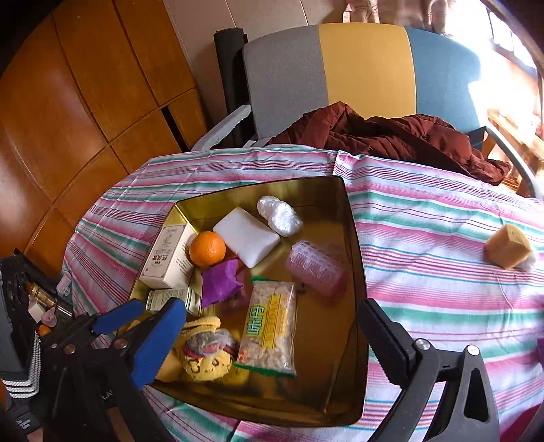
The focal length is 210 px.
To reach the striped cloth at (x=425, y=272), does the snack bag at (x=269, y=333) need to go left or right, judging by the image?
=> Right
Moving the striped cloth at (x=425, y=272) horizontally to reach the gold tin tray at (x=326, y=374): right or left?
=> Left
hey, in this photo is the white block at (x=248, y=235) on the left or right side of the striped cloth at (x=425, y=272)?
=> Left
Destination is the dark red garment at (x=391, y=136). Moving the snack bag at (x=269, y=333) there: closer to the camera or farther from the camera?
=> Farther
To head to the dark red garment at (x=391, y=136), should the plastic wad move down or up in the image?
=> Up
